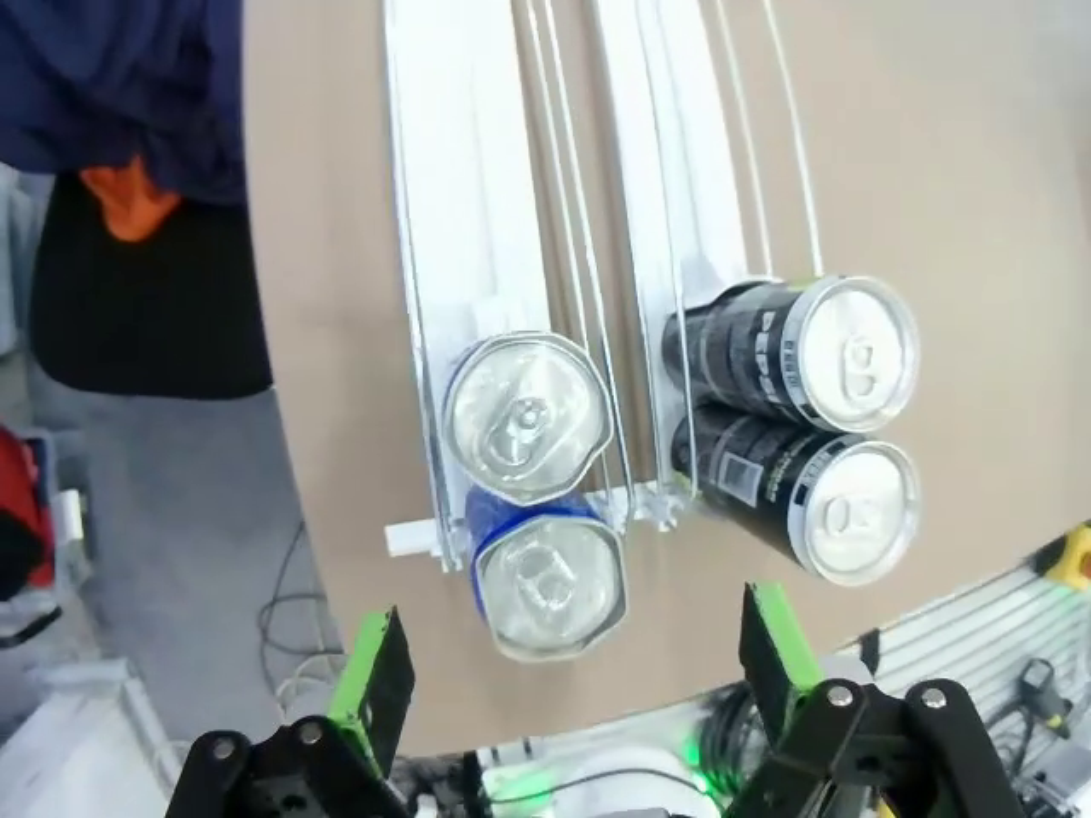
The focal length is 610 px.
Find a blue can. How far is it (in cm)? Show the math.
Pixel: (548, 566)
Edge pixels: (471, 574), (624, 574)
Apparent span = 624 - 471 = 153 px
True span ≈ 4.9 cm
Distance from the camera = focal length · true span / apparent span = 610 · 4.9 / 153 = 19.5 cm
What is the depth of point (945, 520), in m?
0.389
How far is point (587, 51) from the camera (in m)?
0.300
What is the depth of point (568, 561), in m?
0.190
